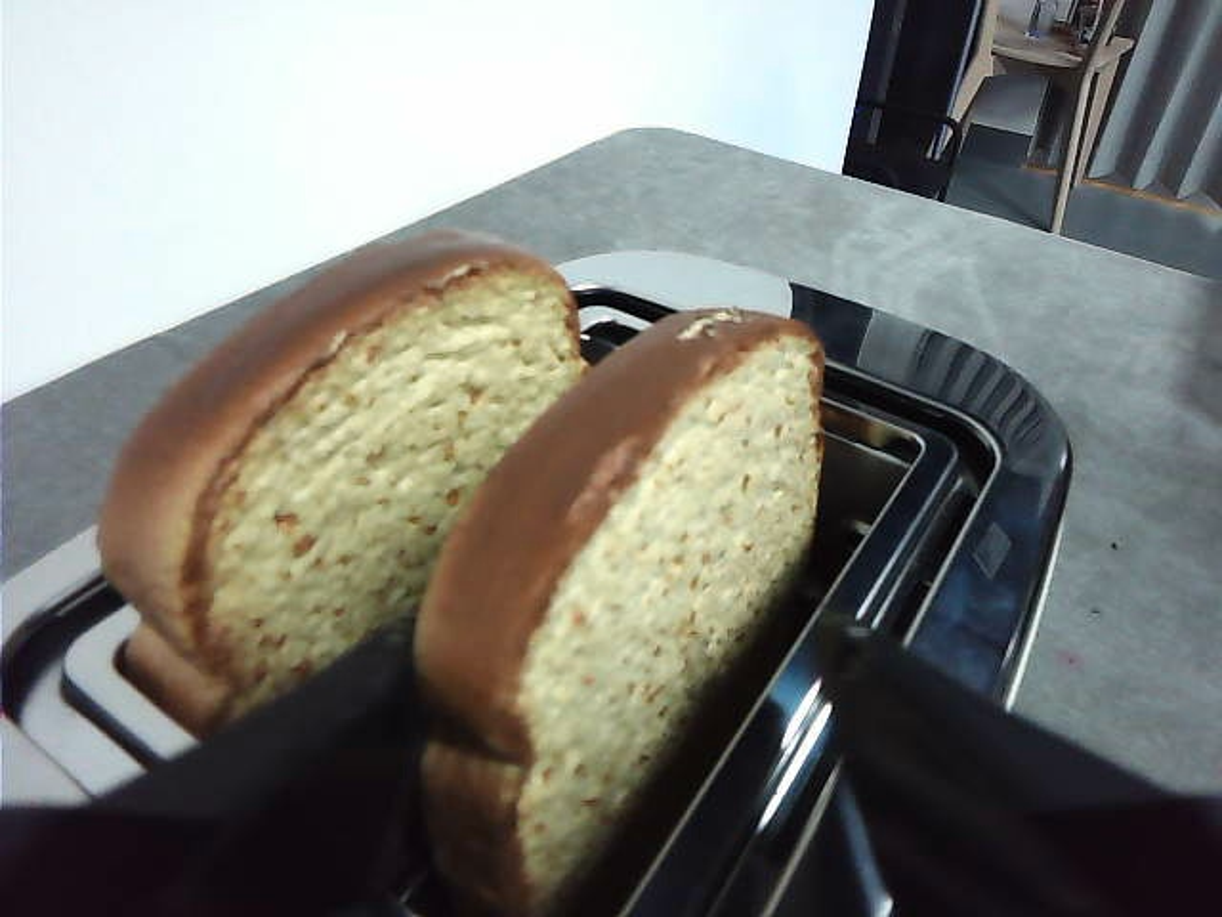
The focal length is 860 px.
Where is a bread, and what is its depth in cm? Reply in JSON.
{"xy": [617, 562], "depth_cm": 12.6}
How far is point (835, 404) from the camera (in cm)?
21.6
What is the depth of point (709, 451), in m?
0.142
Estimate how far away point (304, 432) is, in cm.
14.3
